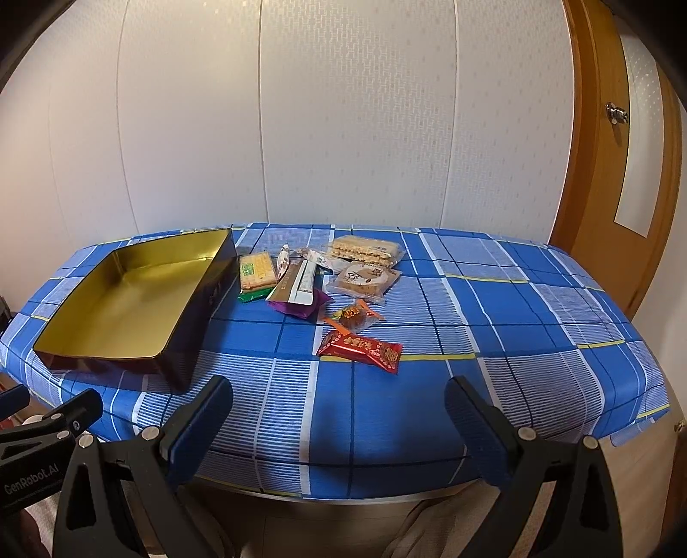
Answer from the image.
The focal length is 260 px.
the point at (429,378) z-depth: 23.2 centimeters
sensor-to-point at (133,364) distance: 17.6 centimeters
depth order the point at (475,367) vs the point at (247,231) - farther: the point at (247,231)
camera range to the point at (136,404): 19.1 centimeters
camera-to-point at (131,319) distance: 29.1 centimeters
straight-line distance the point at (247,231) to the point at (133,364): 37.4 centimeters
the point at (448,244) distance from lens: 46.7 centimeters
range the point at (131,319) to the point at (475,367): 43.9 centimeters
